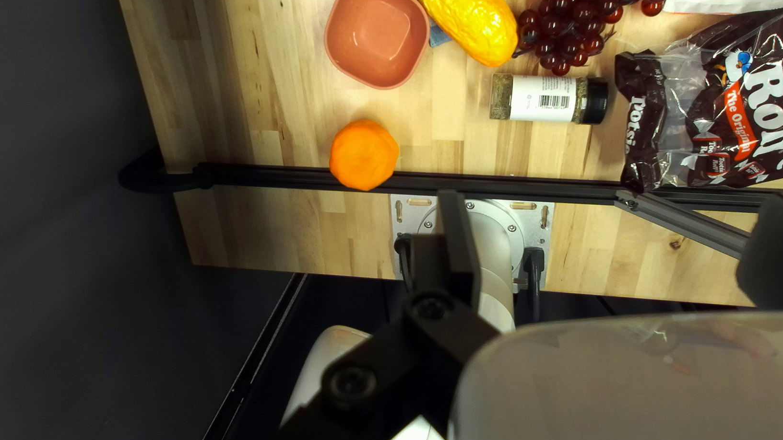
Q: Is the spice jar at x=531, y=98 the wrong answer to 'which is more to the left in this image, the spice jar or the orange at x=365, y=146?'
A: yes
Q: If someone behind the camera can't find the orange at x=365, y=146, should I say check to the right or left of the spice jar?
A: left
